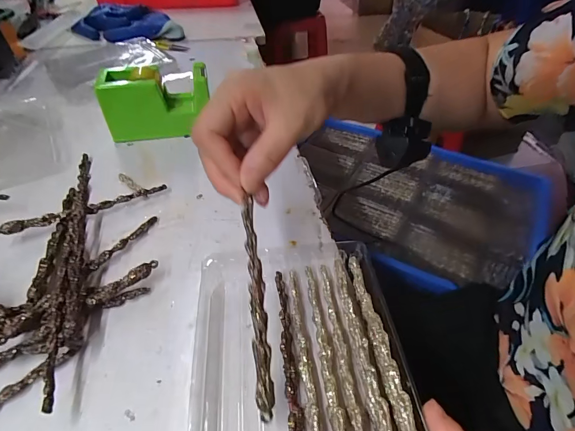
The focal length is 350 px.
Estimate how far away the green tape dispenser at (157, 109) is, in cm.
44.6
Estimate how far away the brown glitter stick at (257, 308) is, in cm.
22.8
